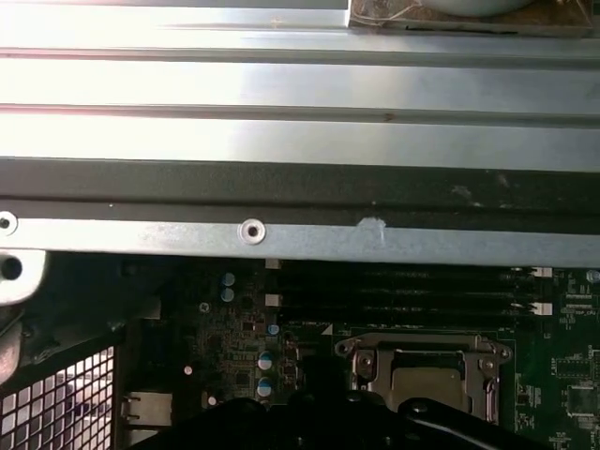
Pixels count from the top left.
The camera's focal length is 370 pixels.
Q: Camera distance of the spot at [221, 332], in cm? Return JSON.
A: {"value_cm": 21.9}
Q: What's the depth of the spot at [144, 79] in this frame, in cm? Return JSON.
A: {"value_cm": 25.3}
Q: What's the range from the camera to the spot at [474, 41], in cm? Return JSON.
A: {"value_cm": 24.9}
